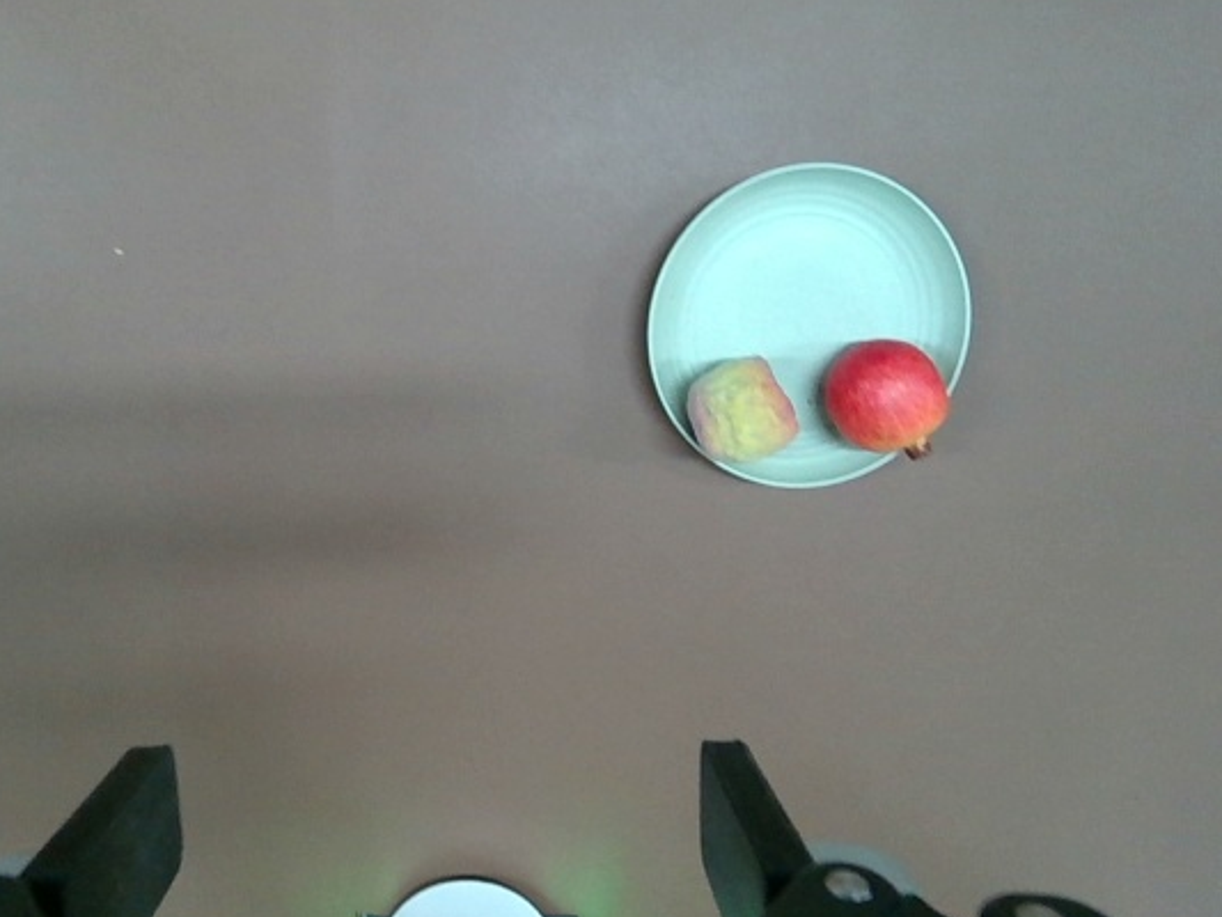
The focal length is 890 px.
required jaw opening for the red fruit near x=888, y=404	8 cm
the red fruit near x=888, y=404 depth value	58 cm
